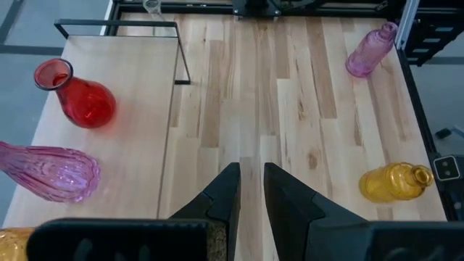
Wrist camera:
**Looking at the image, does the pink vase at (56, 171) sit to the right of the end effector? Reply YES or NO.**
NO

**How far must you still advance to be level with the pink vase at (56, 171)?**
approx. 14.1 cm

**Operator question: how far should I jog the arm left/right and up/down to center on the yellow vase at (399, 181)?**
26.0 cm right / 15.0 cm down

**What lateral correction lines the TCP up with the red vase at (88, 101)?**
20.8 cm left

